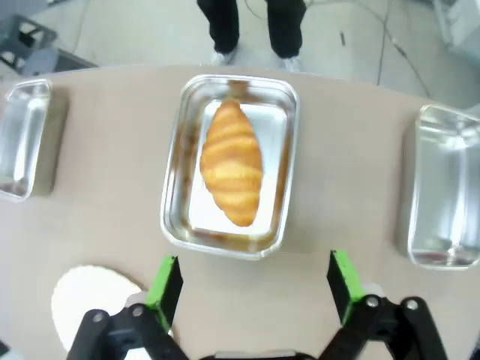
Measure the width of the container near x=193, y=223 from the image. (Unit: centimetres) about 12.9 cm
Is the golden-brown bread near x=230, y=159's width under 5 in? yep
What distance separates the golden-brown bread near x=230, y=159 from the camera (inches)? about 10.7 in
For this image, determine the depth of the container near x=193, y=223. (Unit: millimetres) about 321 mm
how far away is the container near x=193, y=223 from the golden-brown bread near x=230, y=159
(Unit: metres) about 0.099 m
